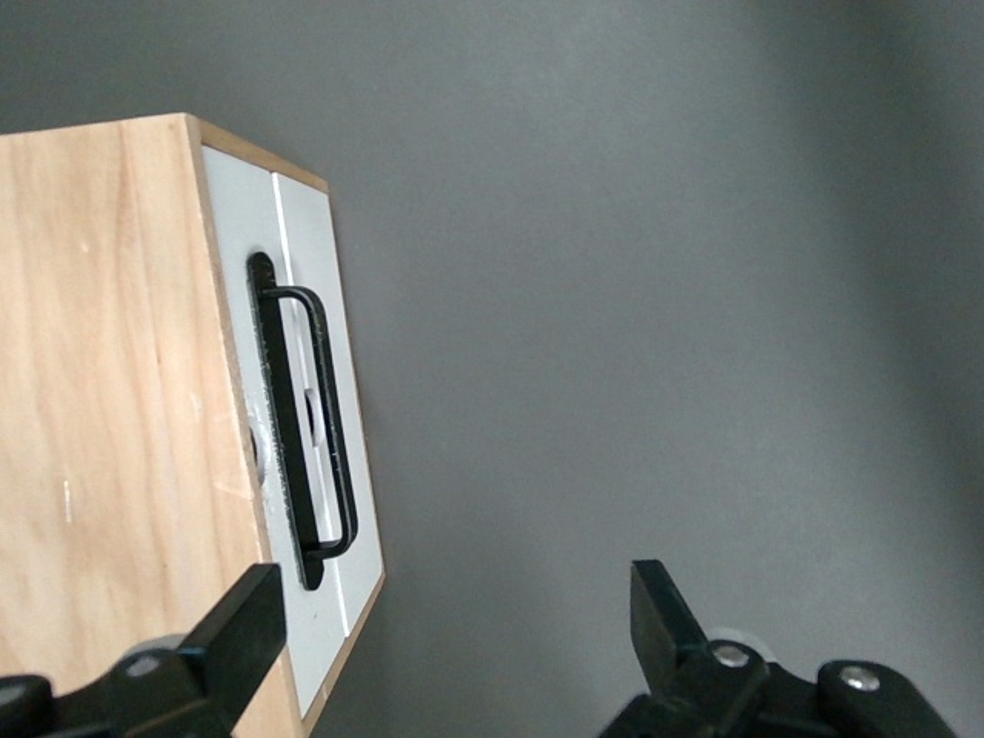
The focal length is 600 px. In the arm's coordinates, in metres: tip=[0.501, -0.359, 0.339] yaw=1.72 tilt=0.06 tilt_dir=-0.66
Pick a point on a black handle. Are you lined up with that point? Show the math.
Black handle: pixel (268, 292)
Going straight down, the gripper lands at: (503, 394)
Gap right in the picture ~ -0.126 m
Gap up in the picture ~ 0.088 m
Picture right, in the arm's axes = (cos(yaw), sin(yaw)) = (cos(1.72), sin(1.72)) = (-0.149, 0.989)
Picture up, in the arm's axes = (-sin(yaw), cos(yaw)) = (-0.989, -0.149)
Move = gap right * picture right + gap up * picture up = -0.126 * (-0.149, 0.989) + 0.088 * (-0.989, -0.149) = (-0.068, -0.138) m
Target = tip + move = (0.501, -0.359) + (-0.068, -0.138) = (0.433, -0.497) m
Length of the move = sqrt((-0.068)**2 + (-0.138)**2) = 0.154 m
Lined up (within 0.02 m)? 0.154 >= 0.02, so no
